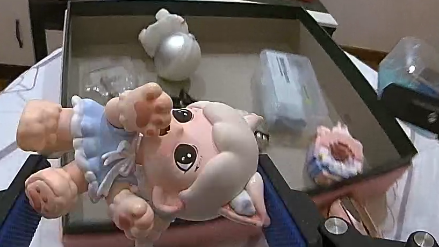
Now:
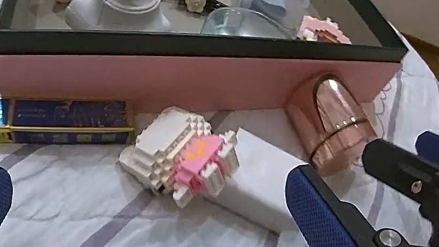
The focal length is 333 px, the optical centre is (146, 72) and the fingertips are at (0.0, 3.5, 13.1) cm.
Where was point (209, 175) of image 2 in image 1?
out of view
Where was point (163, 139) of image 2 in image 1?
out of view
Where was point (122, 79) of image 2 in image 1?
[171, 240]
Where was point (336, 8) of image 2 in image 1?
[350, 104]
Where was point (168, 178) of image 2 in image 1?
out of view
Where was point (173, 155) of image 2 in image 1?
out of view
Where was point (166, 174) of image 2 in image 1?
out of view
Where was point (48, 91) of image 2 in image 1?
out of view
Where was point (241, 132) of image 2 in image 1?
out of view
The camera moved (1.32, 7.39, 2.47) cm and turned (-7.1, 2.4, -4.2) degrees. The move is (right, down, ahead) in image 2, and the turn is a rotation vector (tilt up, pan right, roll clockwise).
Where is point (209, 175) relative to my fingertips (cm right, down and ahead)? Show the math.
In image 1: out of view, so can't triangulate
Estimated depth ~ 13.4 cm
Right of the camera ~ 2.6 cm
Down from the camera ~ 4.3 cm
Offset = (right, down, depth) - fingertips = (2.6, 4.3, 13.4) - (0.0, 3.5, 13.1) = (2.6, 0.8, 0.3) cm
Between the fingers? maybe
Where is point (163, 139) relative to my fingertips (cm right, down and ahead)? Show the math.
In image 1: out of view, so can't triangulate
Estimated depth ~ 15.1 cm
Right of the camera = (x - centre x) * depth / focal length = (163 - 146) * 15.1 / 333 = 0.8 cm
Down from the camera = (y - centre y) * depth / focal length = (139 - 72) * 15.1 / 333 = 3.0 cm
Offset = (right, down, depth) - fingertips = (0.8, 3.0, 15.1) - (0.0, 3.5, 13.1) = (0.8, -0.5, 2.0) cm
Between the fingers? no
